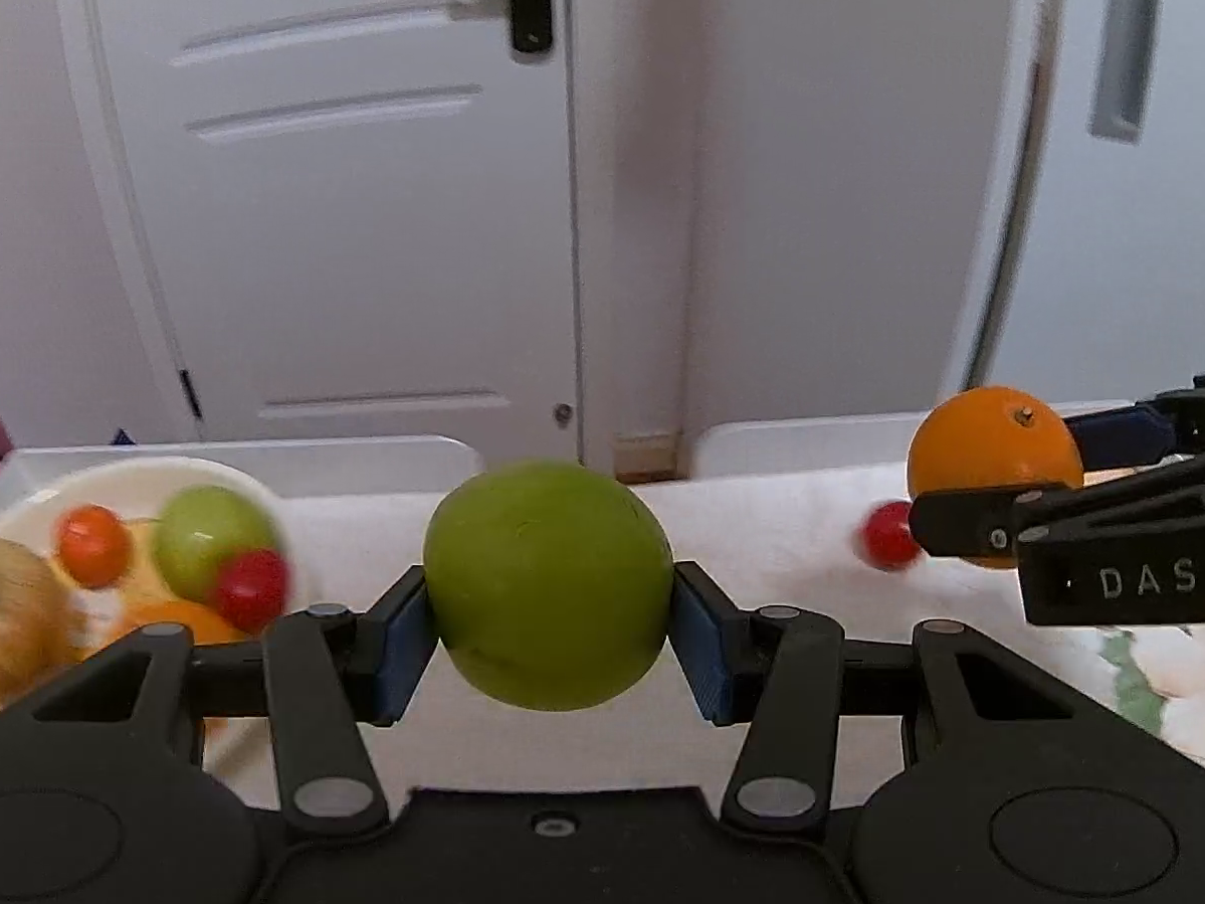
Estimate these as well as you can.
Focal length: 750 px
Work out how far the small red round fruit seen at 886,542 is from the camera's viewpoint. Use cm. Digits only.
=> 31.1
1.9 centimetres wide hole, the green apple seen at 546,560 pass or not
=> No
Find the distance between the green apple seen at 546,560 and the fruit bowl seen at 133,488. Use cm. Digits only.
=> 30.3
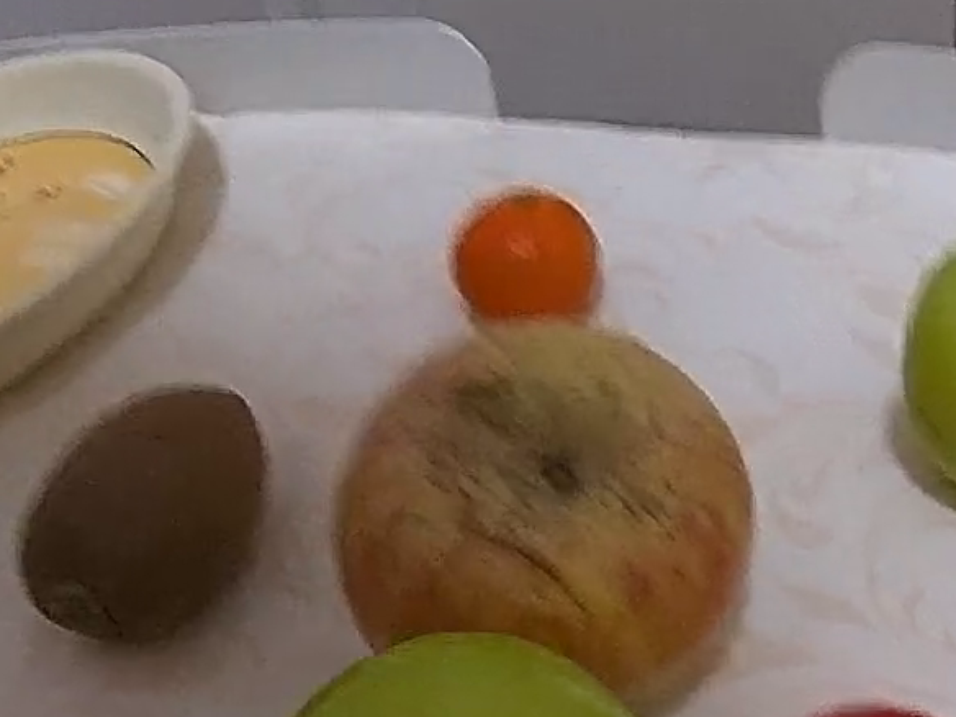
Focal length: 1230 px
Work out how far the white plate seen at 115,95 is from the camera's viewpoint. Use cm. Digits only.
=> 40.7
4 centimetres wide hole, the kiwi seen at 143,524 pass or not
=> No
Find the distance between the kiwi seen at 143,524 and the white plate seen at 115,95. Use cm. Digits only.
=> 23.4
